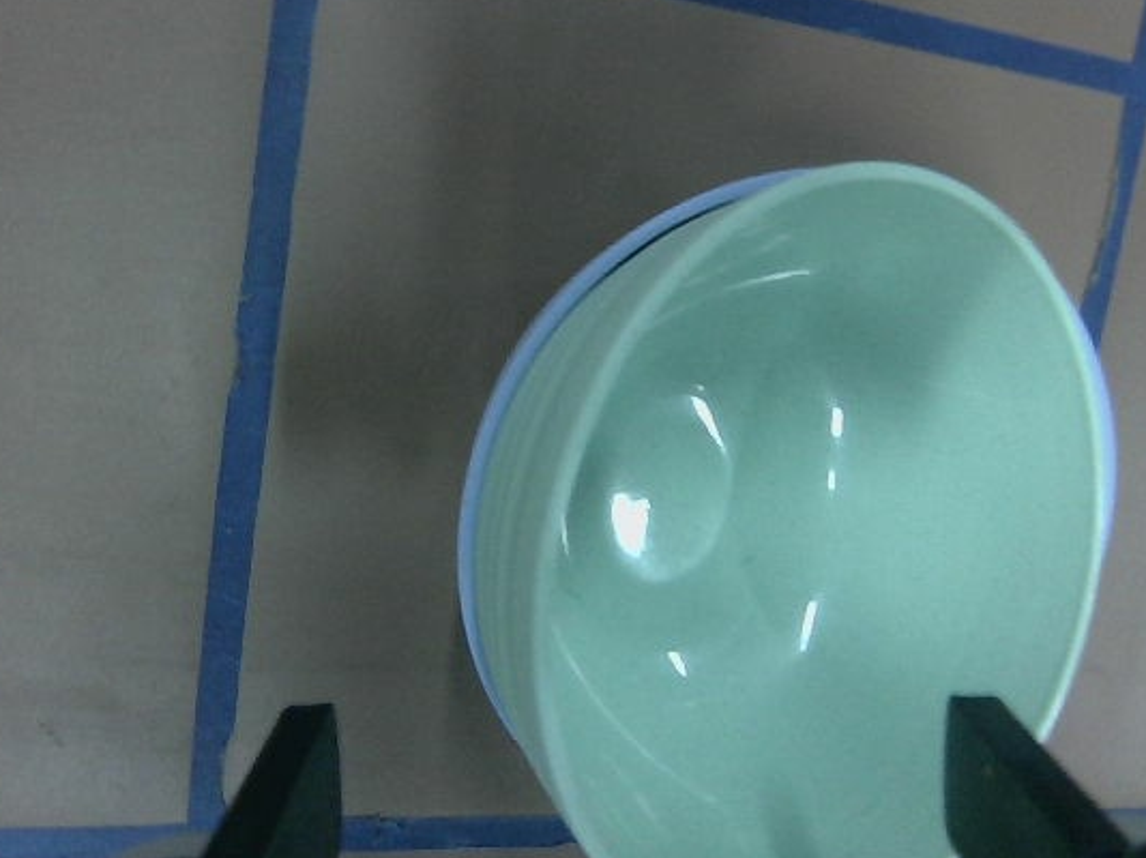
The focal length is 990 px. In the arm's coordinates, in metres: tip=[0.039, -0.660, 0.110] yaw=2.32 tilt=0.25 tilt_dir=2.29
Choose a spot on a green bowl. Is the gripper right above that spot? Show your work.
Green bowl: at (792, 479)
Going straight down, the gripper lands at: (503, 532)
Error right in the image ≈ 0.079 m
Error up in the image ≈ 0.011 m
Image right, in the arm's axes = (cos(yaw), sin(yaw)) = (cos(2.32), sin(2.32)) = (-0.681, 0.732)
Image up, in the arm's axes = (-sin(yaw), cos(yaw)) = (-0.732, -0.681)
Move = error right × image right + error up × image up = 0.079 × (-0.681, 0.732) + 0.011 × (-0.732, -0.681) = (-0.062, 0.050) m
New position = tip + move = (0.039, -0.660) + (-0.062, 0.050) = (-0.023, -0.610) m
Distance to move = √((-0.062)² + 0.050²) = 0.080 m
Lined up (within 0.02 m)? 0.080 ≥ 0.02, so no
